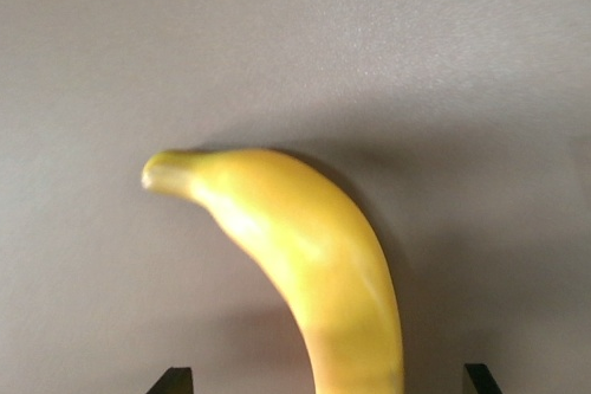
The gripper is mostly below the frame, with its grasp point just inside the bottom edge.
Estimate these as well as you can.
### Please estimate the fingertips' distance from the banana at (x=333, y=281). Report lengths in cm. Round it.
My estimate: 4 centimetres.

